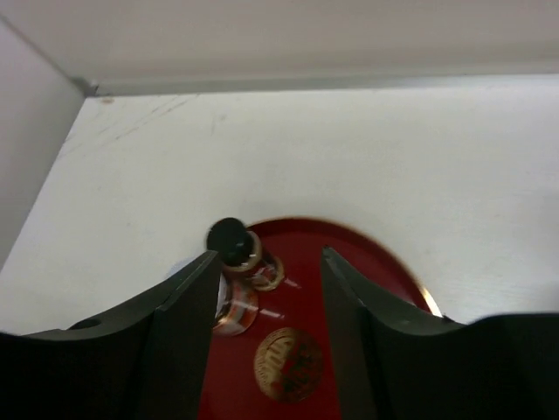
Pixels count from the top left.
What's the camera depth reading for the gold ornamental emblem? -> approx. 34.5 cm
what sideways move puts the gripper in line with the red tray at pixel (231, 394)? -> left: 4.5 cm
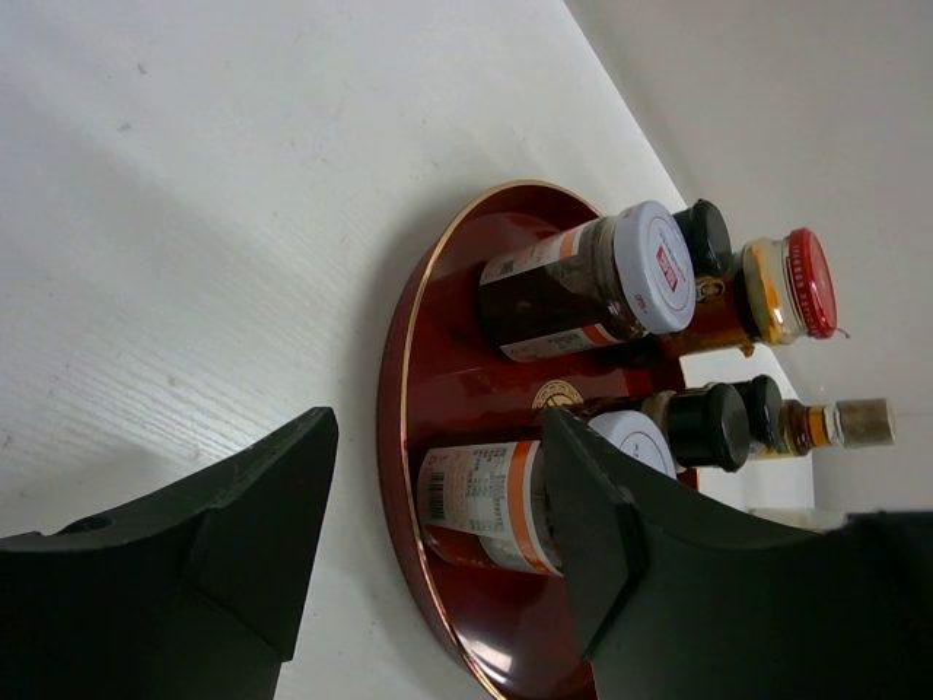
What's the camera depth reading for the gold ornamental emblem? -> approx. 34.8 cm
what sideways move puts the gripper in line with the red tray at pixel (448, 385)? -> right: 0.1 cm
